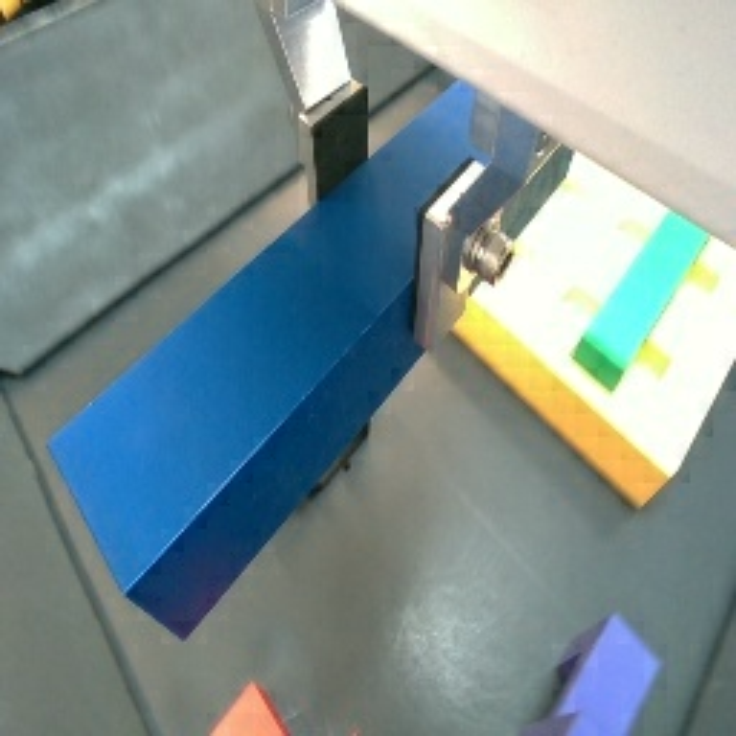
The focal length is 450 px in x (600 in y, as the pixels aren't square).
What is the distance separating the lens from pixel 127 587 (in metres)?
0.088

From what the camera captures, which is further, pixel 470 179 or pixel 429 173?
pixel 429 173

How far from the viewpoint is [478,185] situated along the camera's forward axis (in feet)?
0.356

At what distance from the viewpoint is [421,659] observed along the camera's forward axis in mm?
326

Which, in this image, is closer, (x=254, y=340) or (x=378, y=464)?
(x=254, y=340)

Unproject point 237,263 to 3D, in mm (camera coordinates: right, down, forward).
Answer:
(-137, -88, 502)

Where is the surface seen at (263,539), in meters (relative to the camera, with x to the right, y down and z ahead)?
(-0.027, 0.035, 0.123)

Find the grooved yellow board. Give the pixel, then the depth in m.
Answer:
(625, 435), 0.346 m

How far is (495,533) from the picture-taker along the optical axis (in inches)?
14.44

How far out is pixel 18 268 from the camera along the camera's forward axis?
0.429 metres

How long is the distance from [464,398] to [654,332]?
168 mm

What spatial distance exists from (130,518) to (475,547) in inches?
12.38

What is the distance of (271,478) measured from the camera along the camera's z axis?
111 mm

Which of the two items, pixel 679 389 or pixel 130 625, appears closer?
pixel 130 625

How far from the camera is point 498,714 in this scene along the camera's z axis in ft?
1.019

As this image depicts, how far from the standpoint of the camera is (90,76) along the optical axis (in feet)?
1.489

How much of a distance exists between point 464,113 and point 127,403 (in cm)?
12.7

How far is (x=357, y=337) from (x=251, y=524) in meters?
0.045
